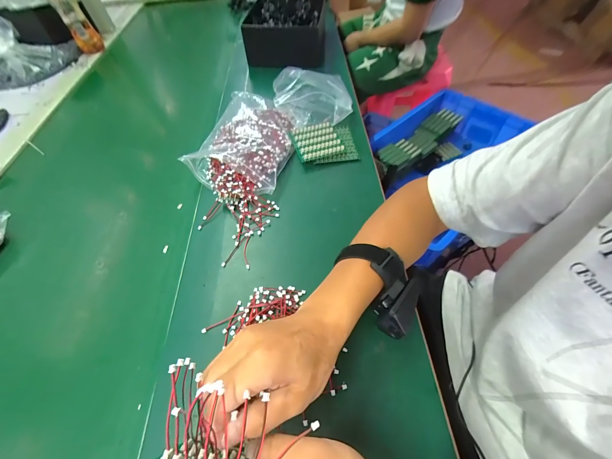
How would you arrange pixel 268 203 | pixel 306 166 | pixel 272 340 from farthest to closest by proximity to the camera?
pixel 306 166 > pixel 268 203 > pixel 272 340

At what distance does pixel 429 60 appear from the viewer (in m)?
1.13

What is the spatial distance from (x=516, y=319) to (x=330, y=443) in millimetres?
227

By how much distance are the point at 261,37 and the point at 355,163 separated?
47.2 cm

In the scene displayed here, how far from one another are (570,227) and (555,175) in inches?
2.29

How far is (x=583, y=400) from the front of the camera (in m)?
0.23

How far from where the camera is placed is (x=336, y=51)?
856mm

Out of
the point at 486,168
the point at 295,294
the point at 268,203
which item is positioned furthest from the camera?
the point at 268,203

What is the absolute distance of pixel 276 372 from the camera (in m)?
0.18

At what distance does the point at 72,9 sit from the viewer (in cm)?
73.1

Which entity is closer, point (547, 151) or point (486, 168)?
point (547, 151)

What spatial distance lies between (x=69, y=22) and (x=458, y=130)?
1.31 m

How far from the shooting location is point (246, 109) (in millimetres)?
495

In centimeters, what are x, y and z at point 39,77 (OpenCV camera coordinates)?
(-73.1, -41.7, 72.7)

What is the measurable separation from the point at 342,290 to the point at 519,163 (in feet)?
0.66

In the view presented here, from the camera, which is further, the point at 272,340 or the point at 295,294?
the point at 295,294

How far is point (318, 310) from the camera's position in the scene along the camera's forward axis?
0.798 ft

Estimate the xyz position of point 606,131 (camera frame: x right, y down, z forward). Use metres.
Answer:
(0.227, -0.074, 0.201)

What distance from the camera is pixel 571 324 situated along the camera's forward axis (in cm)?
23.3

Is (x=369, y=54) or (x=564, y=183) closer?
(x=564, y=183)

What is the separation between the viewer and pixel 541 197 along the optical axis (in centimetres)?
23.3

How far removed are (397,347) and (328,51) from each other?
0.88 meters

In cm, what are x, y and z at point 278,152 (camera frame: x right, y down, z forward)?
(-4.7, -13.1, 45.0)
